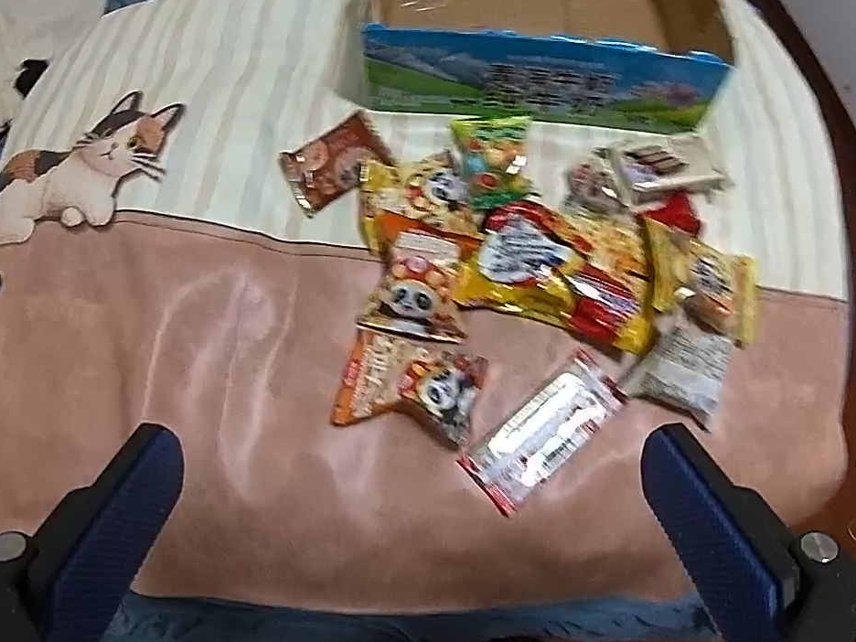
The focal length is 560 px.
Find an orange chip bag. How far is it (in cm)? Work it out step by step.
Location: (539, 265)
Edges: (479, 248), (646, 294)
Span in pixels = sqrt((646 - 479)**2 + (294 - 248)**2) = 173 px
Actual span ~ 14.4 cm
Distance = focal length * actual span / span in pixels = 560 * 14.4 / 173 = 46.6 cm
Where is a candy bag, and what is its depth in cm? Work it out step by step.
Location: (493, 145)
Edges: (461, 165), (525, 162)
Span in pixels = sqrt((525 - 461)**2 + (165 - 162)**2) = 64 px
Actual span ~ 5.7 cm
Distance = focal length * actual span / span in pixels = 560 * 5.7 / 64 = 49.9 cm
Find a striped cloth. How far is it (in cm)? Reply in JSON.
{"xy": [264, 63], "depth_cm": 51.8}
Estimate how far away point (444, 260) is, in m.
0.441
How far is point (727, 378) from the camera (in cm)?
41.8
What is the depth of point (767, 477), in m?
0.395
